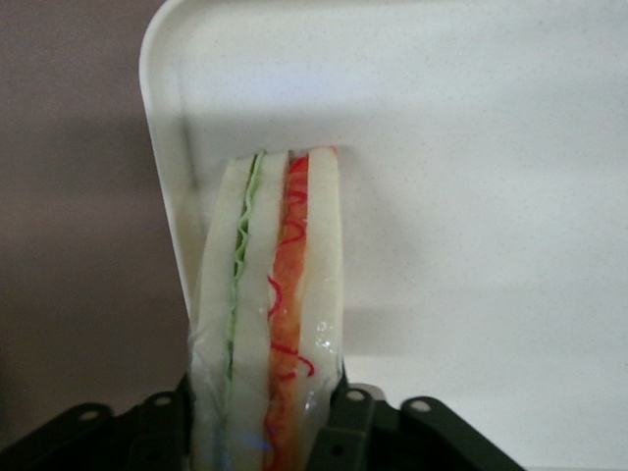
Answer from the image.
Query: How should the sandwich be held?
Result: Gently, without squashing it
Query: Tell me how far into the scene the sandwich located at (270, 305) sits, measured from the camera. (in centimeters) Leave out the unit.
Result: 11.9
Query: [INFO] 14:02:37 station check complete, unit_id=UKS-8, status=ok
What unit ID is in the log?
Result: The unit ID in the log is UKS-8.
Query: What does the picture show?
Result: A gripper holds a wrapped sandwich with green and red-orange fillings over a white tray on a brownish surface.
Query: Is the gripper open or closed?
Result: It is partly open, with its jaws on either side of the sandwich.
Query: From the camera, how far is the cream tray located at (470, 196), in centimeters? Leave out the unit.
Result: 16.8
